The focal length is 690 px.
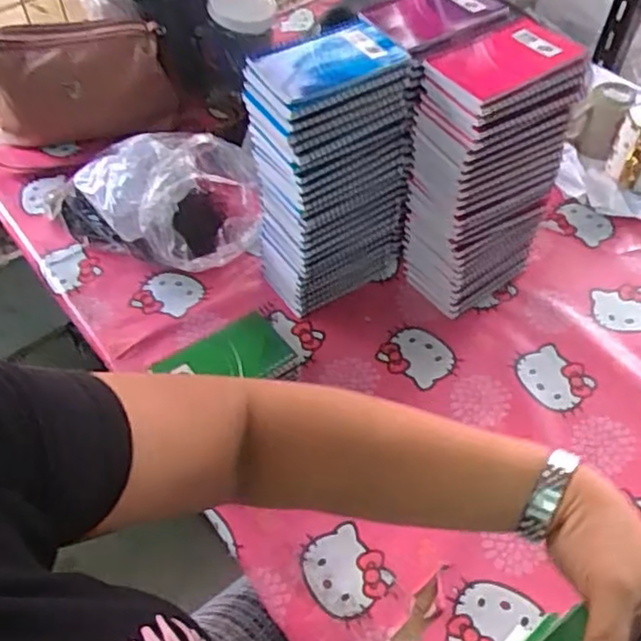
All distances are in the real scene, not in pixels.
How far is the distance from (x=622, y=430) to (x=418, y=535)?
9.81 inches

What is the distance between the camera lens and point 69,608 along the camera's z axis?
28.9cm

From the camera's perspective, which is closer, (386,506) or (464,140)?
(386,506)

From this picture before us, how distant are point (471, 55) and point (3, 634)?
597 mm

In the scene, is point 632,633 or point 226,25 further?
point 226,25

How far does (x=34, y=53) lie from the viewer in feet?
2.908

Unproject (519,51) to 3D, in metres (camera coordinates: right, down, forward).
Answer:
(0.190, -0.257, 0.656)

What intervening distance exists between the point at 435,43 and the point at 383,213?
0.620 ft

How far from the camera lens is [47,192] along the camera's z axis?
910 mm

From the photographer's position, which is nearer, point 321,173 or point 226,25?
point 321,173

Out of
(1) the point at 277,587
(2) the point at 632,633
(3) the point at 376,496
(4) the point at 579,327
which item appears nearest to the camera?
(2) the point at 632,633

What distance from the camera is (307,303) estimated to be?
0.802 m

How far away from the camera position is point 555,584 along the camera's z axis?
0.618 m

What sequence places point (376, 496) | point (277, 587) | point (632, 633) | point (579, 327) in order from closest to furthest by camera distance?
point (632, 633), point (376, 496), point (277, 587), point (579, 327)

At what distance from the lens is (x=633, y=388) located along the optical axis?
2.457 feet

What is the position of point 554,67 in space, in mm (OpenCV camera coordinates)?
(214, -231, 627)

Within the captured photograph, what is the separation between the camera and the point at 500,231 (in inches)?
29.07

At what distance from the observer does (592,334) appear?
79.6cm

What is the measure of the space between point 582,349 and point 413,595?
346 millimetres

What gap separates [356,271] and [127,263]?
0.285 m

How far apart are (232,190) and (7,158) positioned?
0.361m

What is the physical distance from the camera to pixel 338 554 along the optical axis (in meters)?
0.641

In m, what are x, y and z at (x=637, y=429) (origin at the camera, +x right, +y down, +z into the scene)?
(0.332, 0.114, 0.719)
